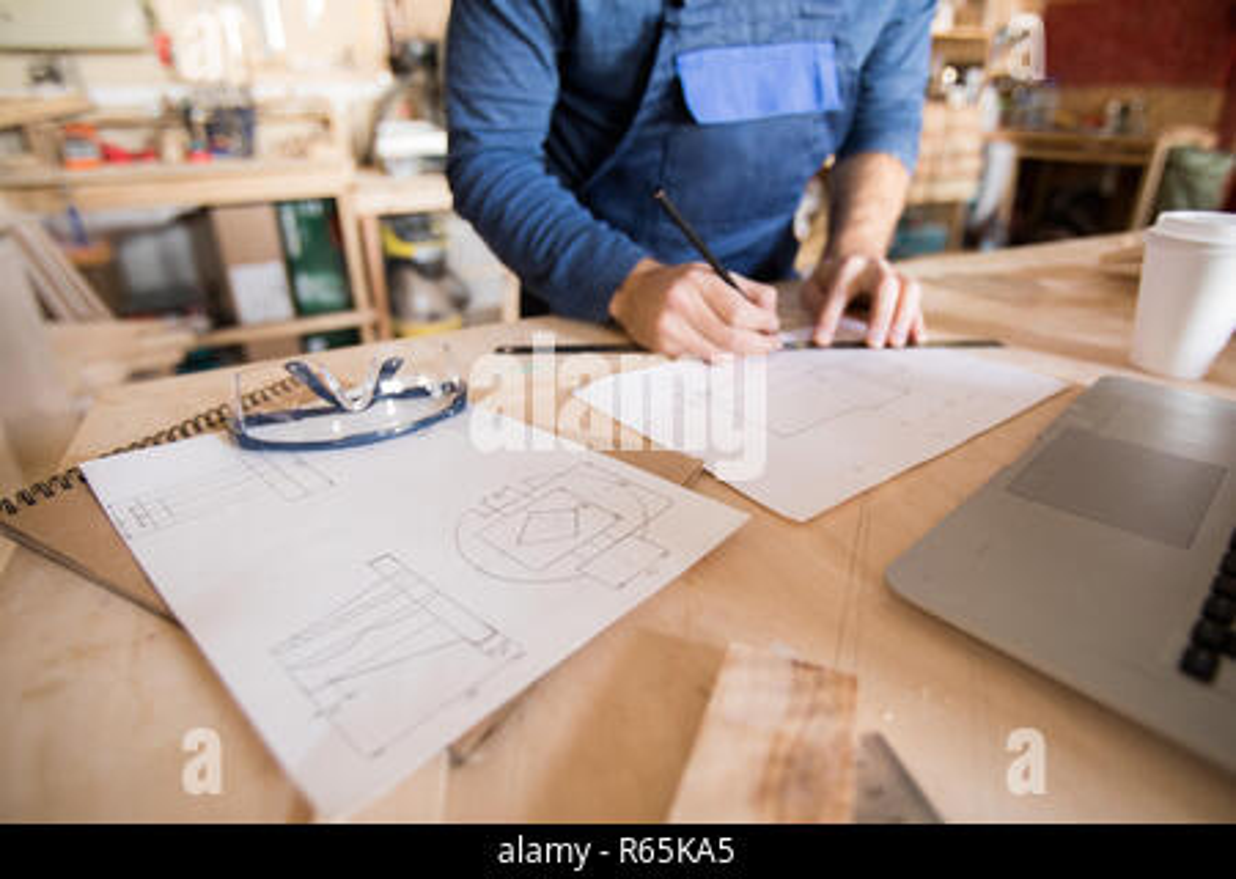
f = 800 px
<question>How much length does the blueprint sketch @ (396, 583) have (centimeters)?</question>
<answer>27.3cm</answer>
<question>How wide should I open the fingers to get around the wooden plank @ (773, 745) (centimeters)?</question>
<answer>7.1cm</answer>
<question>which is nearer, the blueprint sketch @ (396, 583) or the wooden plank @ (773, 745)</question>
<answer>the wooden plank</answer>
<question>How far into the scene is the pen @ (696, 240), counting from the camera (centimeters)?</question>
<answer>64.0cm</answer>
